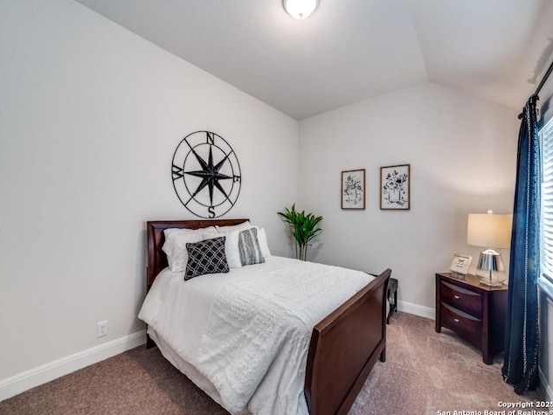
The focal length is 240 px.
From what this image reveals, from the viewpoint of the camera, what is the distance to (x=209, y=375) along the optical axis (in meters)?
1.40

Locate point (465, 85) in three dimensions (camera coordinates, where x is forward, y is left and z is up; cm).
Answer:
(256, -203, 131)

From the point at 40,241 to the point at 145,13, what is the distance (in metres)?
2.00

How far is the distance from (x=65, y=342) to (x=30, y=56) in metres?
2.15

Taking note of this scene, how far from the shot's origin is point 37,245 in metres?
1.72

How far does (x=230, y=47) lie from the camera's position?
239 centimetres

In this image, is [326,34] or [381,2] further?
[326,34]

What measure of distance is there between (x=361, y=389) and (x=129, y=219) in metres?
2.33

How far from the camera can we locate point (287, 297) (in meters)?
1.47

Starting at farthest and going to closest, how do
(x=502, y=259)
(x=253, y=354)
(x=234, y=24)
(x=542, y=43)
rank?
1. (x=502, y=259)
2. (x=234, y=24)
3. (x=542, y=43)
4. (x=253, y=354)

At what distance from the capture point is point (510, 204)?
2.45 metres

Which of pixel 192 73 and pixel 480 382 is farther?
pixel 192 73

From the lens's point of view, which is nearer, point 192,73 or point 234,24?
point 234,24

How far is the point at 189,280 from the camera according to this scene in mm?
1906

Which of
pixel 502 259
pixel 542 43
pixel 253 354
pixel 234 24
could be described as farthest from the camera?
pixel 502 259

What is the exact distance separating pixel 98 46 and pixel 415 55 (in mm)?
2962

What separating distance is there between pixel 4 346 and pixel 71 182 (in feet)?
3.91

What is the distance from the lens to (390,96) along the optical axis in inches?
125

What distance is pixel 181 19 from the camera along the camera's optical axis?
206 centimetres

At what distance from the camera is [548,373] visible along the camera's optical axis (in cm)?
158

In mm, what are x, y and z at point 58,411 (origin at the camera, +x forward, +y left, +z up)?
(1491, 1372, -1289)

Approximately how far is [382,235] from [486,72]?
1996mm

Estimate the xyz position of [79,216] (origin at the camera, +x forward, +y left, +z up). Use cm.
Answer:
(190, 158, -7)
